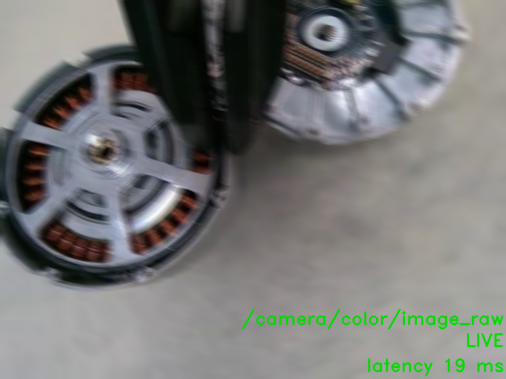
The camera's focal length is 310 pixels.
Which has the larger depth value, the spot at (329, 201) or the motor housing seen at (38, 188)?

the spot at (329, 201)

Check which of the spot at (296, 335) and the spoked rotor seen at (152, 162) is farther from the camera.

the spot at (296, 335)

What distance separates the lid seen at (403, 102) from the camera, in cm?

roughly 9.3 cm

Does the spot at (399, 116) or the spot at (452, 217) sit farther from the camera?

the spot at (452, 217)

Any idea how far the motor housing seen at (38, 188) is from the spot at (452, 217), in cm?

roughly 14.5 cm

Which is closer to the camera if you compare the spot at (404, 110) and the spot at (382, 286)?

the spot at (404, 110)

